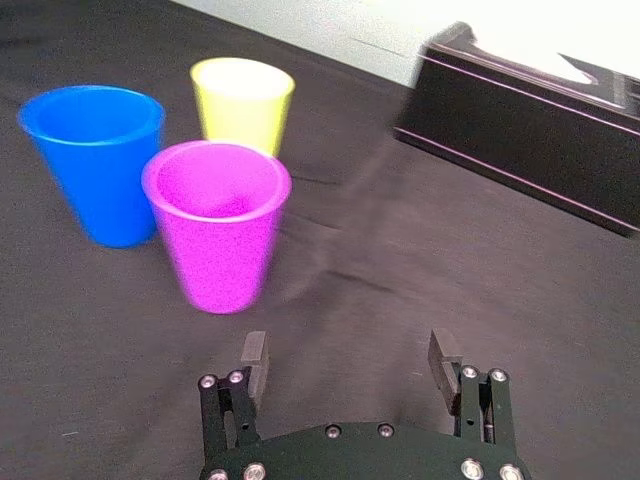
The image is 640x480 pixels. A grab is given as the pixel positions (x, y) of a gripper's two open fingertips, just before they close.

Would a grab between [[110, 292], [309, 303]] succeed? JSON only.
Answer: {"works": false, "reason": "slips"}

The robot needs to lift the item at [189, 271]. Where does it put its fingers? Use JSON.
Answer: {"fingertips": [[131, 224], [300, 222]]}

